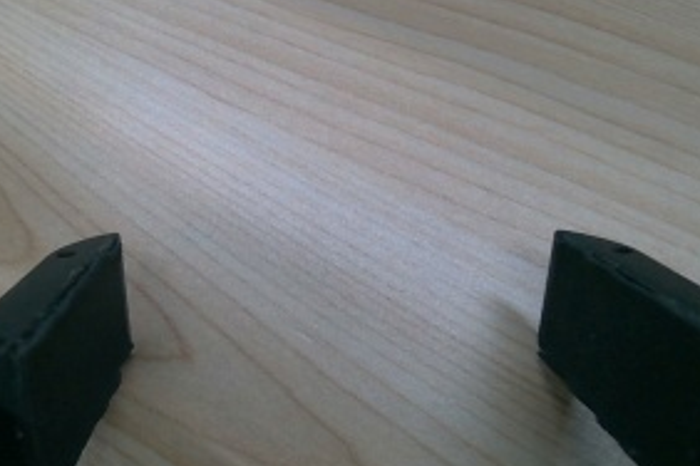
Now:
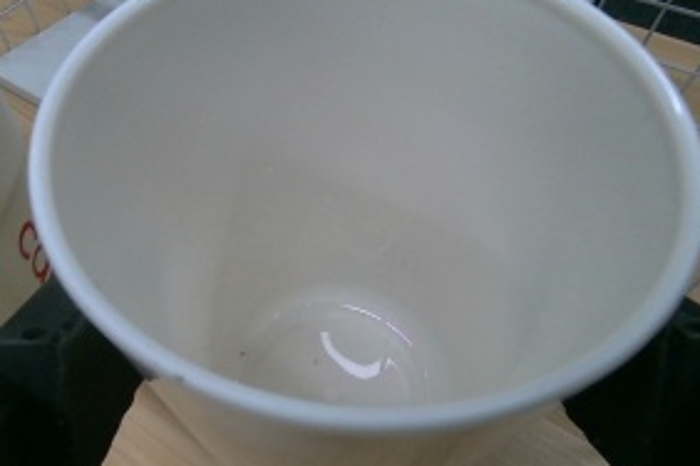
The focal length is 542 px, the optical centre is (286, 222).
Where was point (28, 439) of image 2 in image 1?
on the gripper
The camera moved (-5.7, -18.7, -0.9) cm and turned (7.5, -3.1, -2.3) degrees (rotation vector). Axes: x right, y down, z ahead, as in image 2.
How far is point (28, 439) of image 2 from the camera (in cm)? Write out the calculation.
In image 1: it moves with the camera, so can't triangulate
Depth ≈ 6.7 cm
